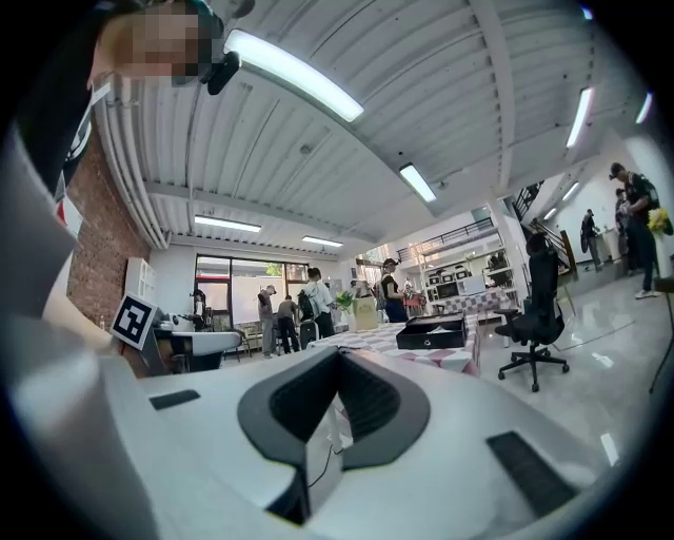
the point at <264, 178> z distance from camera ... 216 centimeters
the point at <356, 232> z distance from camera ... 445 centimeters
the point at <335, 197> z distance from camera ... 291 centimeters
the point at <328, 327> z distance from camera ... 209 centimeters
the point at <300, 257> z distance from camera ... 535 centimeters
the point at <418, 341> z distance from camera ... 49 centimeters
